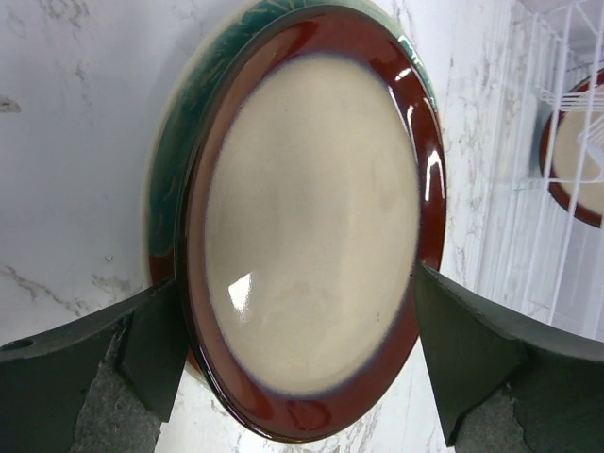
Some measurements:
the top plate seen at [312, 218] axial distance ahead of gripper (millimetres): 48
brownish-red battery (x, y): Brownish-red battery not visible.
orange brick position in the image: Orange brick not found.
